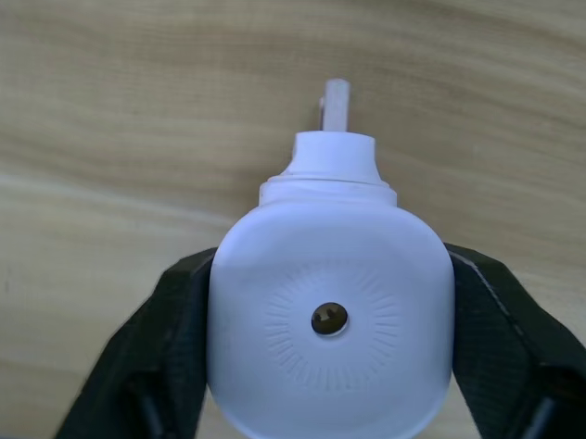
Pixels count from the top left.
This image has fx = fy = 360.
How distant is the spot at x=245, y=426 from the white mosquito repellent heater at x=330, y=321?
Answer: 1.1 inches
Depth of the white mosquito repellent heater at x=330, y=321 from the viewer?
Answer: 3.2 inches
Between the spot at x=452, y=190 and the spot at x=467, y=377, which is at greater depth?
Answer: the spot at x=452, y=190
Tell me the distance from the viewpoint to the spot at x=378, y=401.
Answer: 3.1 inches
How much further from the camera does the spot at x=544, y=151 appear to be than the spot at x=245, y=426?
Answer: 1.5 inches
